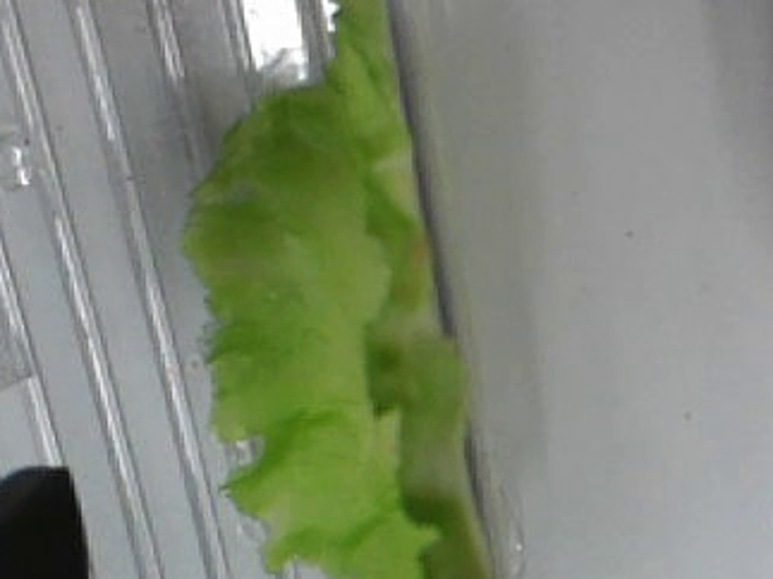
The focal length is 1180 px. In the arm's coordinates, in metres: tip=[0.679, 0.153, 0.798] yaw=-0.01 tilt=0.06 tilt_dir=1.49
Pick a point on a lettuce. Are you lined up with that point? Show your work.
Lettuce: at (336, 369)
Where the gripper would land: (465, 544)
Gap right in the picture ~ -0.019 m
Gap up in the picture ~ -0.007 m, ignoring height (the point only appears above the landing spot because of the viewpoint)
Picture right, in the arm's axes = (cos(yaw), sin(yaw)) = (cos(-0.01), sin(-0.01)) = (1.000, -0.010)
Picture up, in the arm's axes = (-sin(yaw), cos(yaw)) = (0.010, 1.000)
Move = gap right * picture right + gap up * picture up = -0.019 * (1.000, -0.010) + (-0.007) * (0.010, 1.000) = (-0.019, -0.007) m
New position = tip + move = (0.679, 0.153) + (-0.019, -0.007) = (0.660, 0.146) m
Distance to move = sqrt((-0.019)**2 + (-0.007)**2) = 0.02025 m
Lined up (within 0.02 m)? 0.02025 >= 0.02, so no
